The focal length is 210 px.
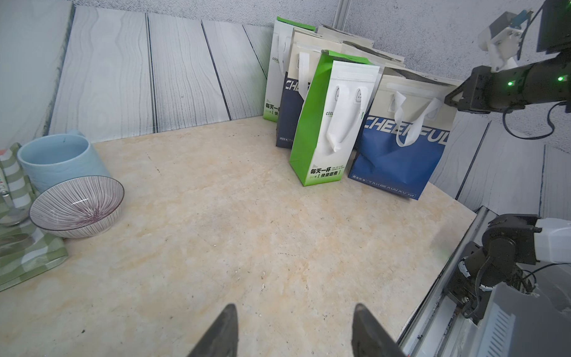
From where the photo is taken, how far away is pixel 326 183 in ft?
1.867

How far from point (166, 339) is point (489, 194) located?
0.867 m

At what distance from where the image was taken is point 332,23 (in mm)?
808

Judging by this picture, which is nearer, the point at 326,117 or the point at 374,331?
the point at 374,331

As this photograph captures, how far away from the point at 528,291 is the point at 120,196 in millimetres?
828

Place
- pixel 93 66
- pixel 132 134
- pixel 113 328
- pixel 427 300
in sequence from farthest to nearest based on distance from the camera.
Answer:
pixel 132 134 > pixel 93 66 > pixel 427 300 > pixel 113 328

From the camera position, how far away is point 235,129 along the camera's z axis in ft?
2.188

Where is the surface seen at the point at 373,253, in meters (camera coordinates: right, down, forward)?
(0.187, 0.150, 0.436)

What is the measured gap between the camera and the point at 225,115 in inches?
27.75

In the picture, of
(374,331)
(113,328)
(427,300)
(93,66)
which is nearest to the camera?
(374,331)

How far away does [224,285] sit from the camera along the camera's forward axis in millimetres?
329

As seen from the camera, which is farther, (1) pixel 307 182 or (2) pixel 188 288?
(1) pixel 307 182

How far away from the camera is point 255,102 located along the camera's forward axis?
75.5cm

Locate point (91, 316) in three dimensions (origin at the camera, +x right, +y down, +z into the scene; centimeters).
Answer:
(-25.3, 16.8, 26.8)

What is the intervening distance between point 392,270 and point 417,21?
678mm

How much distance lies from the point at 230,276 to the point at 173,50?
53.2 centimetres

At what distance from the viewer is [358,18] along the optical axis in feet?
2.530

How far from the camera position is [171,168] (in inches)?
19.22

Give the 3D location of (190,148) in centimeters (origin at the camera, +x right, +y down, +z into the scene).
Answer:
(-24.9, -7.3, 55.6)

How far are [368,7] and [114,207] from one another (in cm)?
90.6

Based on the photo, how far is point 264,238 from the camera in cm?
40.6

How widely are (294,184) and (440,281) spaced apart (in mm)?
370

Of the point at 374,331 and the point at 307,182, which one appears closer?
the point at 374,331
